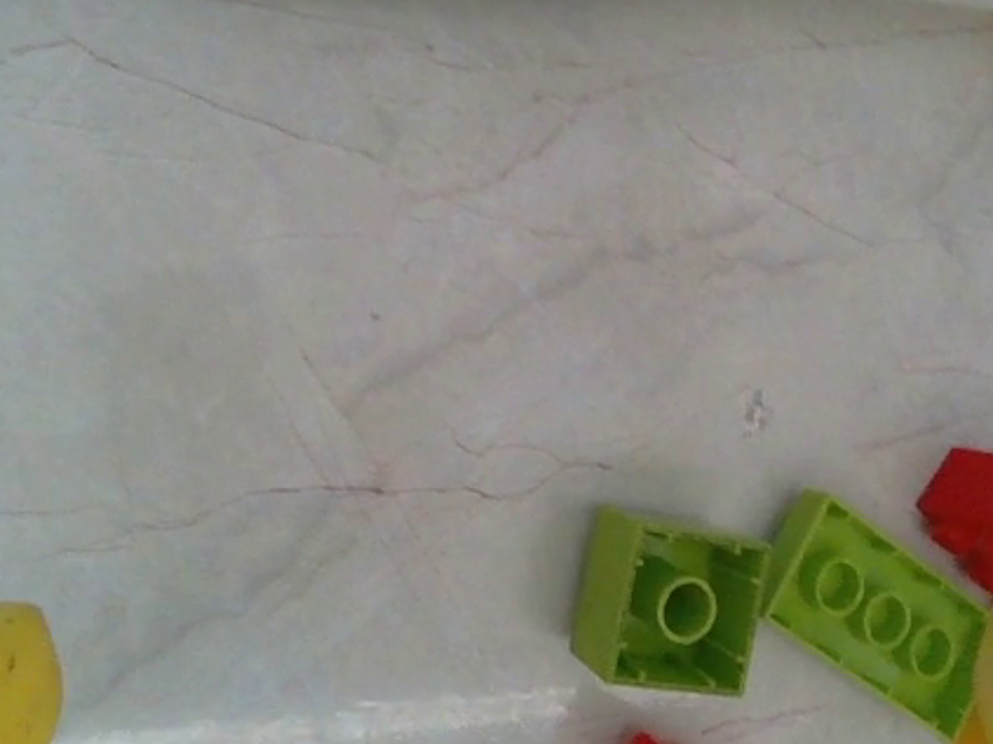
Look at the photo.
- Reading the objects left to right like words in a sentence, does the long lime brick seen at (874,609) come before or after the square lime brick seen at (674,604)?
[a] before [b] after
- [b] after
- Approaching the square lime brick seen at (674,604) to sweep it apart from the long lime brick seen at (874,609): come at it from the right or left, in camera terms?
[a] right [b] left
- [a] right
